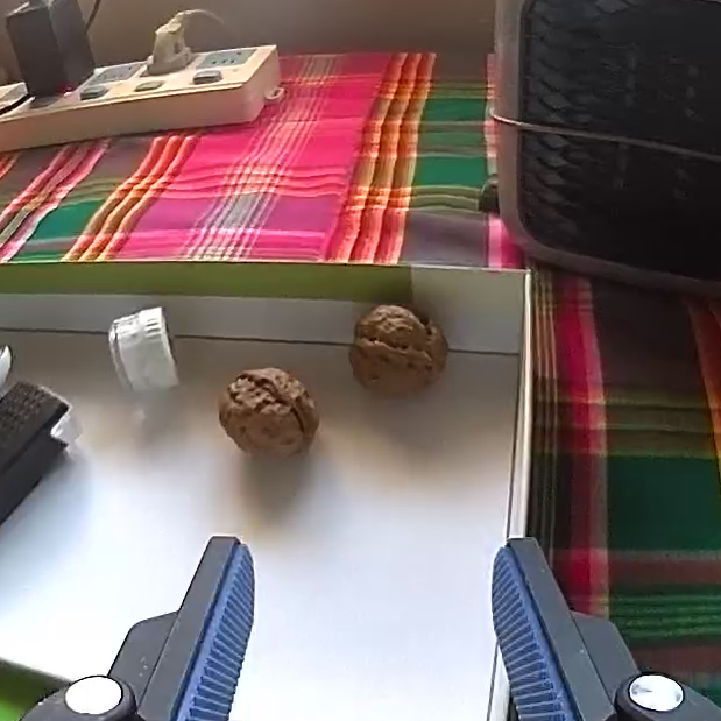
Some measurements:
Question: If a horizontal line swept down the image from its top edge, which would it touch first, the walnut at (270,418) or the power strip? Return JSON.
Answer: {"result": "the power strip"}

Question: If the photo is cropped starting at the lower edge, would the power strip be removed before the walnut? Return JSON.
Answer: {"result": "no"}

Question: Moving the power strip and the walnut only sideways so that one eclipses the other as seen from the camera, which gets eclipsed, the walnut or the power strip? Return JSON.
Answer: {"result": "the power strip"}

Question: If a sonar at the camera pinged, whose echo would come back first, the walnut or the power strip? Return JSON.
Answer: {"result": "the walnut"}

Question: If I poke the power strip on its left side, will it slide toward the centre of the photo? Return JSON.
Answer: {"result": "yes"}

